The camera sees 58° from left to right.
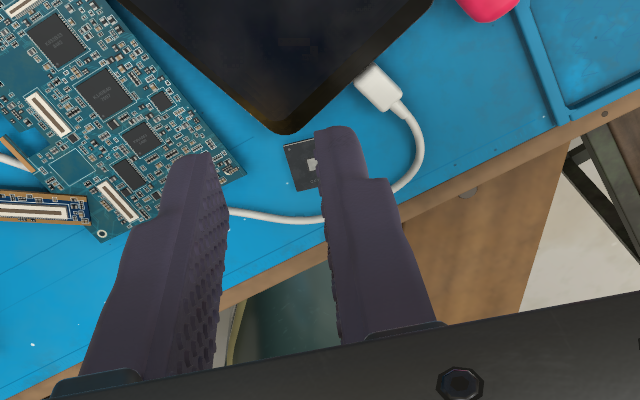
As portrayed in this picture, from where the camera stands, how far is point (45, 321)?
0.26 m

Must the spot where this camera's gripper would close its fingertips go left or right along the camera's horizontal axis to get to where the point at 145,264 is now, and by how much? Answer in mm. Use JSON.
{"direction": "left", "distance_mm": 20}

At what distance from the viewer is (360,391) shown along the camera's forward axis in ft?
0.20

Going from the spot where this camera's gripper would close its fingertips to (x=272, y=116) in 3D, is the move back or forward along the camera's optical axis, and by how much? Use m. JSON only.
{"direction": "forward", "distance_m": 0.051}

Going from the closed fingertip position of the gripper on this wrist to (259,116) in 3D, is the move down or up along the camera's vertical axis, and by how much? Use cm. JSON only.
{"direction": "up", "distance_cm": 2.2}

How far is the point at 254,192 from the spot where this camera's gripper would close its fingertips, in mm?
79

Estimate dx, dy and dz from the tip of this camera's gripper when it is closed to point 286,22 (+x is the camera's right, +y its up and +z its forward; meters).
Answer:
(0.002, 0.050, 0.034)

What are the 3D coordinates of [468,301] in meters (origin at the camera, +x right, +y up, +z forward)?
(0.077, -0.053, 0.301)

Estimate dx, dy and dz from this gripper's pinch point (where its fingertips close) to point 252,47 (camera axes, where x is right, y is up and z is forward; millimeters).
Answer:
(-9, 43, 38)

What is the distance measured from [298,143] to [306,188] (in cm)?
2.0

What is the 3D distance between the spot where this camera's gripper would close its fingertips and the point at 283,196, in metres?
0.08

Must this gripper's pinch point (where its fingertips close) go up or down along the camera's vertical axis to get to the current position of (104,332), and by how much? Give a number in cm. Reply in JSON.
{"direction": "down", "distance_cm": 2.9}

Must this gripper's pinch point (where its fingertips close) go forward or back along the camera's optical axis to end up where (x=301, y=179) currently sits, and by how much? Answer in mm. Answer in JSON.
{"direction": "forward", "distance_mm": 74}

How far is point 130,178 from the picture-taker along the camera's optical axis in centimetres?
21.6

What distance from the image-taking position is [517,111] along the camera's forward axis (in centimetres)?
21.8

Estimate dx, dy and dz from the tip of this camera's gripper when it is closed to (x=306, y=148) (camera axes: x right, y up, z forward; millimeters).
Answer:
(8, 13, 67)

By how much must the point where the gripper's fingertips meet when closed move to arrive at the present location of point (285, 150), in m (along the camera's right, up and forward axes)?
(0.000, 0.012, 0.067)

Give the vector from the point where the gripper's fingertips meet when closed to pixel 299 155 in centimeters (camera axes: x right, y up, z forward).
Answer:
(0.5, 1.0, 6.9)
